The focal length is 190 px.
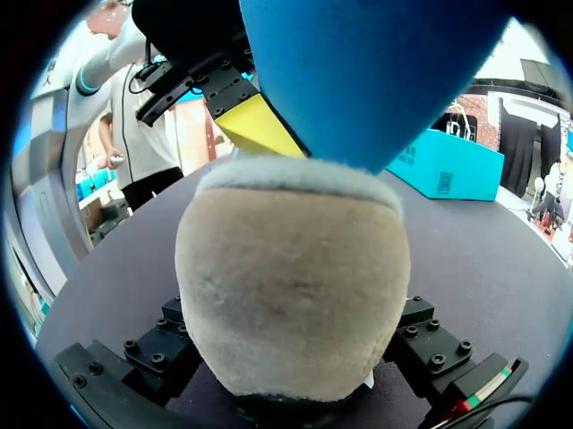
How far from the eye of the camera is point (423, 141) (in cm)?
30.7

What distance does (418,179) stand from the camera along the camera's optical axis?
350 mm

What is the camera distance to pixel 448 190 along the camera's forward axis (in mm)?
307

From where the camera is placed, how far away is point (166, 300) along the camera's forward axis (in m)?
0.132

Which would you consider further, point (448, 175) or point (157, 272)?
point (448, 175)

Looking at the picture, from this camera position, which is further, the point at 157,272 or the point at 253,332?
the point at 157,272

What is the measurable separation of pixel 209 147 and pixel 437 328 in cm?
486.5

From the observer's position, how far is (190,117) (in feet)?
10.184

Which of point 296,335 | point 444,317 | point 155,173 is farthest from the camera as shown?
point 155,173

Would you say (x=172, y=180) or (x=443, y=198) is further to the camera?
(x=172, y=180)

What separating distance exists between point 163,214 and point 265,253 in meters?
0.356

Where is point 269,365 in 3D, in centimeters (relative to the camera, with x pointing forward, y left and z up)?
(3.9, 0.8, -3.9)

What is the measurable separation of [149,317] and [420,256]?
0.281 meters

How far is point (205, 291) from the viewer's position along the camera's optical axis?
0.136 ft

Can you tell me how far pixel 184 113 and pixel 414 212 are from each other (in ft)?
13.943

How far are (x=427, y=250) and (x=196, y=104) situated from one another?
4568 millimetres

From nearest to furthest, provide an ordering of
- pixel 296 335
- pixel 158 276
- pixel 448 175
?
pixel 296 335
pixel 158 276
pixel 448 175

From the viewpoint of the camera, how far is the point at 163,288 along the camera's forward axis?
0.477ft

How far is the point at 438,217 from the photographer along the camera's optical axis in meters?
0.252

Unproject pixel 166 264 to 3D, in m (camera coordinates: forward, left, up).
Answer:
(0.178, 0.154, -0.052)

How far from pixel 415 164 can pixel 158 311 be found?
0.499 metres

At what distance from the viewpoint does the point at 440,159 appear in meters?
0.277

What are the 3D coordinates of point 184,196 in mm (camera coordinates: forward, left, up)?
(375, 262, 54)
